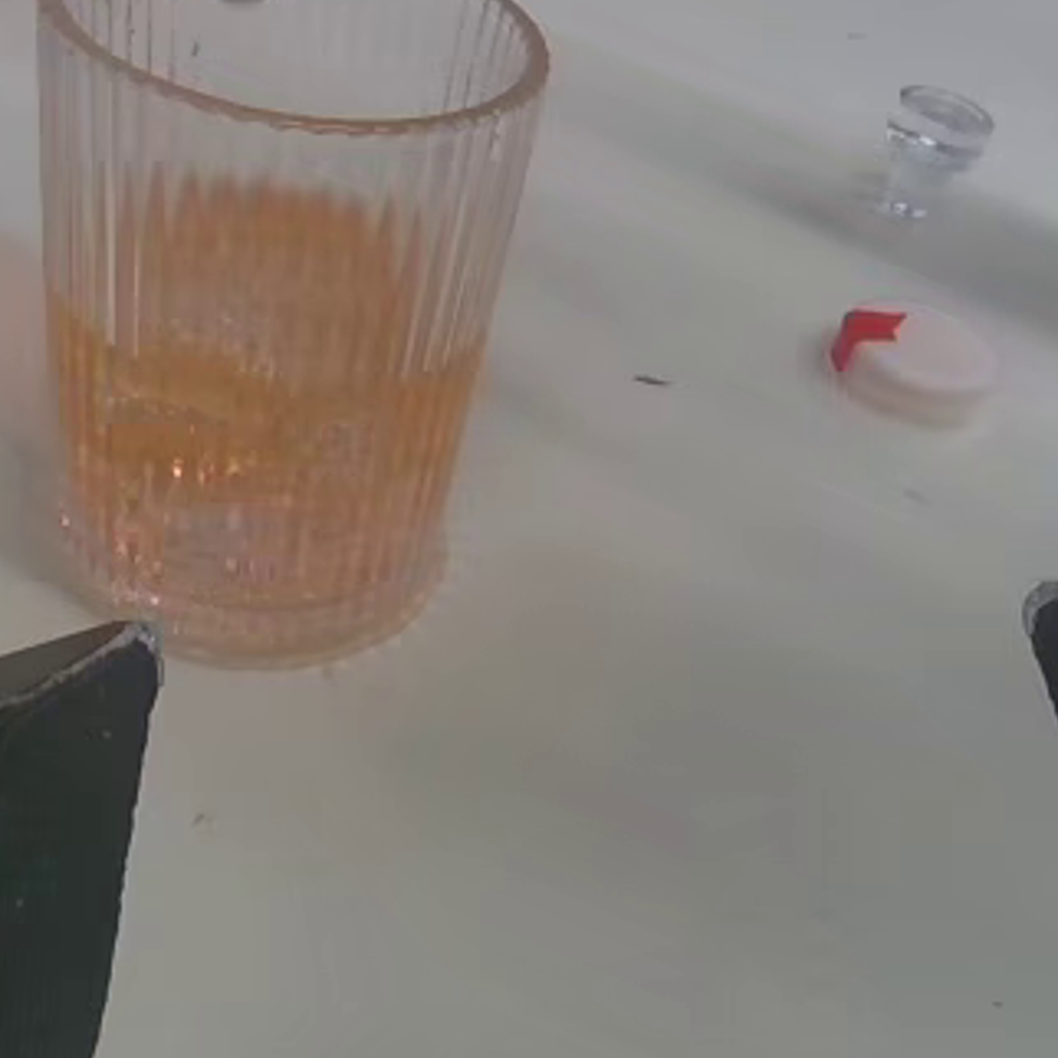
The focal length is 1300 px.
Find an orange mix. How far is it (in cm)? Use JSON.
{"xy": [264, 366], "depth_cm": 17.7}
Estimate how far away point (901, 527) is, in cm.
26.9
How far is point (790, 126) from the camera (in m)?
0.409
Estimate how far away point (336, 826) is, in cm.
19.3
